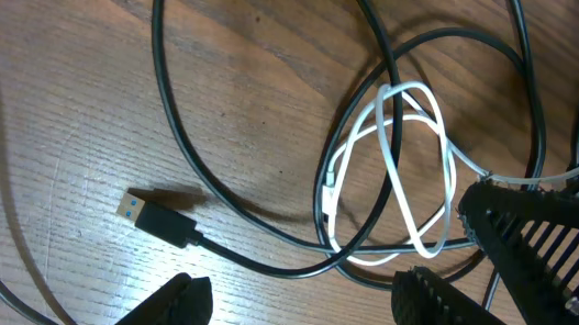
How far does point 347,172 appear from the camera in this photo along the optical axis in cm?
20.8

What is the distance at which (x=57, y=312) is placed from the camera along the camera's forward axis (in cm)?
19.6

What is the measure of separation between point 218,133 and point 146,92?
4.0cm

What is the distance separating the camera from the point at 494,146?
223 mm

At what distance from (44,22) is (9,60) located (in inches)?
0.93

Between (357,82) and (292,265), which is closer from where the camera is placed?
(357,82)

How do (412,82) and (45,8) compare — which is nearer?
(45,8)

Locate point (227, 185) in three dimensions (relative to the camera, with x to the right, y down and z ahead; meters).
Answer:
(-0.033, 0.012, 0.196)

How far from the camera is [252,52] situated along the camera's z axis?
0.594 ft

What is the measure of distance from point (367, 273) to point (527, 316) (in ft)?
0.354

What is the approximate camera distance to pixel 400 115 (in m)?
0.197

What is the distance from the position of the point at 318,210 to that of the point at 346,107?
61mm

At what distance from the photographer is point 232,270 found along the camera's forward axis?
0.209 m

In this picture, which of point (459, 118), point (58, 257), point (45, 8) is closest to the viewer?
point (45, 8)

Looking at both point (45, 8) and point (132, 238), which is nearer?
point (45, 8)

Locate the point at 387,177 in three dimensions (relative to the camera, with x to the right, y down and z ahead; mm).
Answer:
(58, 9, 211)

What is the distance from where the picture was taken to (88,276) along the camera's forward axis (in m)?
0.194

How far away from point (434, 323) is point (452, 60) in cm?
17.0

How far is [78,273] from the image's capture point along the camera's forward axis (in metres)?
0.193

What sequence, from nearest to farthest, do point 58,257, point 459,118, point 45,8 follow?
point 45,8 → point 58,257 → point 459,118

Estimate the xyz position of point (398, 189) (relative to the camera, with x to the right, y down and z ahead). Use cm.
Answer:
(5.9, 1.5, 19.3)

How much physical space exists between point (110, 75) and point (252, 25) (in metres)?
0.072

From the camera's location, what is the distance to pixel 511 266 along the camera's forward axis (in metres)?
0.140
